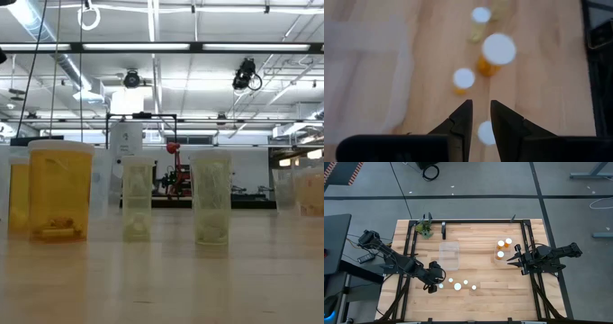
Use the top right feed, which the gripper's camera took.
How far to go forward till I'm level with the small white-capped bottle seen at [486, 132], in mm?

Approximately 91 mm

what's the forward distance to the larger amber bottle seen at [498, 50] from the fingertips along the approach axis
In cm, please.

Approximately 10.6 cm

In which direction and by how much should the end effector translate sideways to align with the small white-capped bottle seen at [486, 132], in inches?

Right: 0.6 in

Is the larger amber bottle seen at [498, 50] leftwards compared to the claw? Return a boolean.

False

